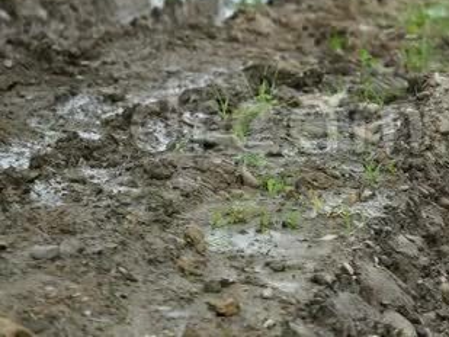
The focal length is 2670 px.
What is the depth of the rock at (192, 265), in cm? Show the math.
Opposite edges: (176, 265), (204, 265)
True size: about 13.5 cm
Size in pixels = 204 - 176 = 28 px
Depth = focal length * true size / size in pixels = 2670 * 13.5 / 28 = 1287.3 cm
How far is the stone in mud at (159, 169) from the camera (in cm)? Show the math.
Opposite edges: (143, 170), (176, 166)
True size: about 18.3 cm
Size in pixels = sqrt((176 - 143)^2 + (170 - 166)^2) = 33 px
Depth = focal length * true size / size in pixels = 2670 * 18.3 / 33 = 1480.6 cm
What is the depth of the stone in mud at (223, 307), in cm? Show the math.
Opposite edges: (208, 307), (240, 306)
True size: about 14.2 cm
Size in pixels = sqrt((240 - 208)^2 + (307 - 306)^2) = 32 px
Depth = focal length * true size / size in pixels = 2670 * 14.2 / 32 = 1184.8 cm
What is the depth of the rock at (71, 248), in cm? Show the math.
Opposite edges: (58, 248), (83, 248)
True size: about 11.3 cm
Size in pixels = 83 - 58 = 25 px
Depth = focal length * true size / size in pixels = 2670 * 11.3 / 25 = 1206.8 cm
